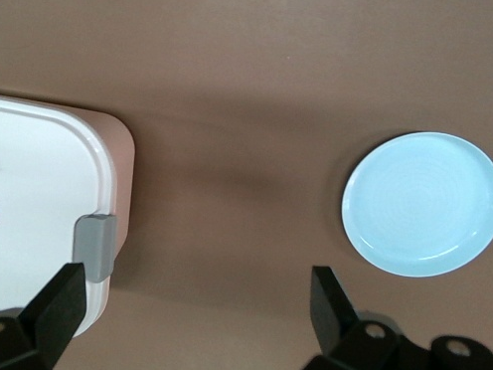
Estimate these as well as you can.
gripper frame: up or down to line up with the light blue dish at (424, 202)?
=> down
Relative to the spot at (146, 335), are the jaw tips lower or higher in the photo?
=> higher
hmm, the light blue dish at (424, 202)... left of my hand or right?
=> right
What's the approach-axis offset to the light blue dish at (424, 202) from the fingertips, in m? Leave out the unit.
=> 0.298
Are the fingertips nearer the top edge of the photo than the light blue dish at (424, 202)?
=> no
